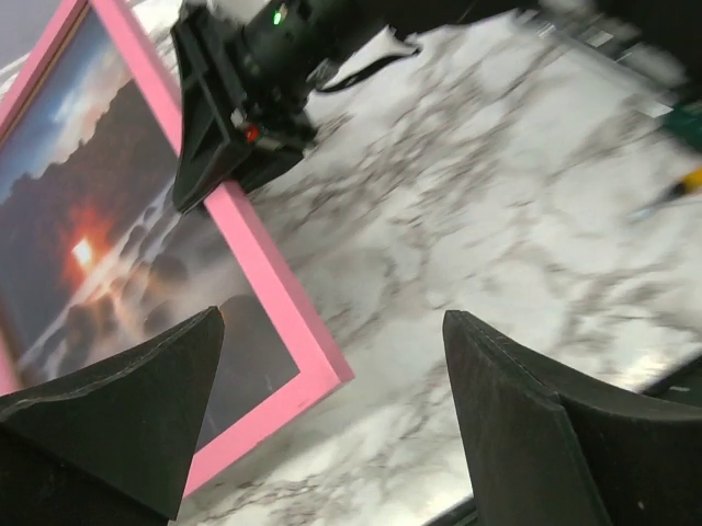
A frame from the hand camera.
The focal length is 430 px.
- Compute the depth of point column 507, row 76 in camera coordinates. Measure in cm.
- 46.3 centimetres
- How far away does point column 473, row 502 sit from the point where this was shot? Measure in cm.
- 35.0 centimetres
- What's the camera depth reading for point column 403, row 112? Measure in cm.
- 46.8 centimetres
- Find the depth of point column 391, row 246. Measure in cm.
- 42.4 centimetres
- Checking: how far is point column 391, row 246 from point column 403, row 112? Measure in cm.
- 15.5 centimetres
